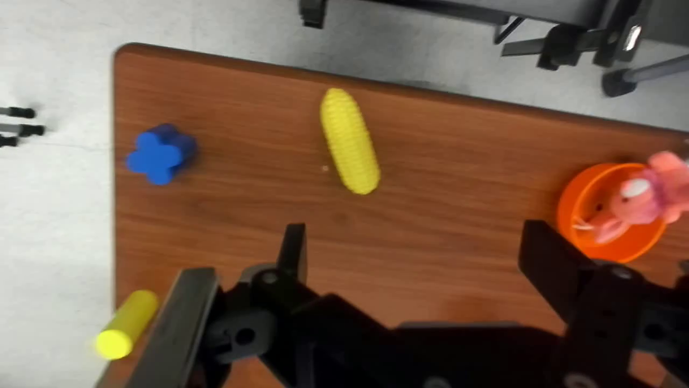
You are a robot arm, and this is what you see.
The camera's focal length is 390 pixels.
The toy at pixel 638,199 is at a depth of 33.7 cm.
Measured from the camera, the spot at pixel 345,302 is 9.8 cm away.
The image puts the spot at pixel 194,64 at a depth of 33.5 cm.
